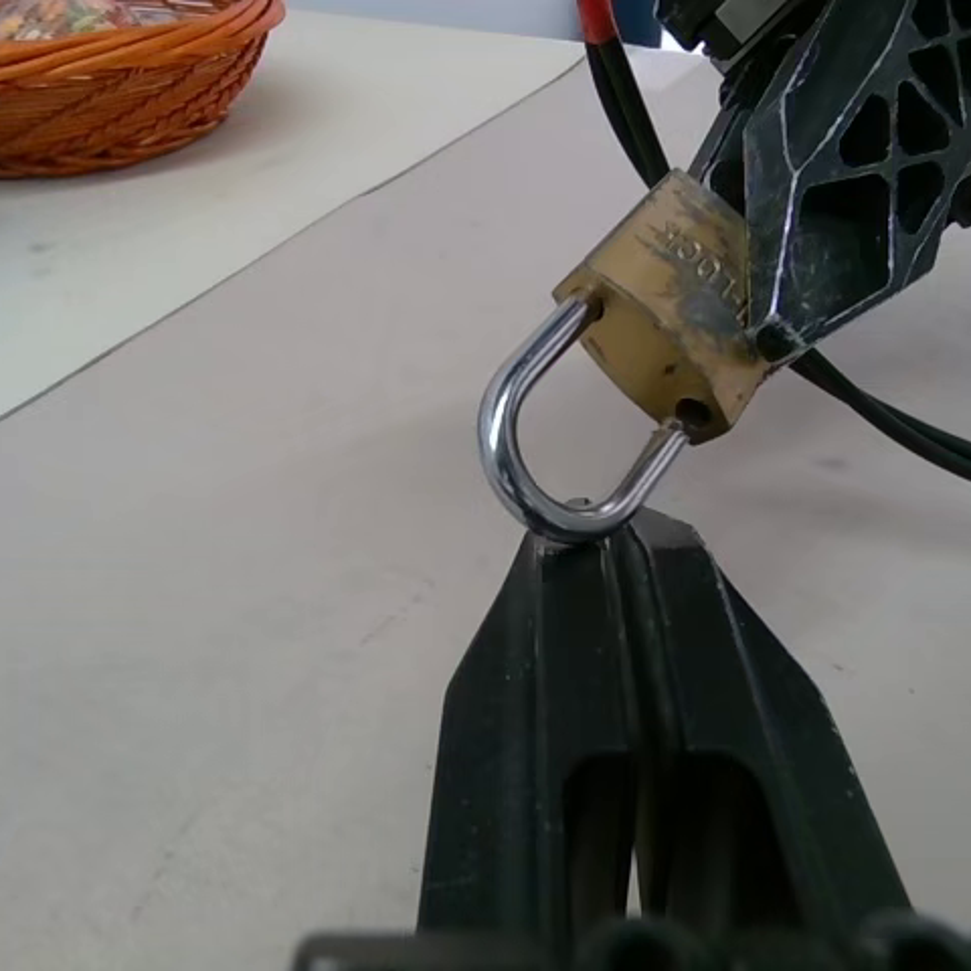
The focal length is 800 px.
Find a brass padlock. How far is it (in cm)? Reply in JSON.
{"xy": [664, 282], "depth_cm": 8.4}
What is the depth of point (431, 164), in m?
0.439
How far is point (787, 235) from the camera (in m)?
0.082
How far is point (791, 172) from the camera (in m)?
0.082
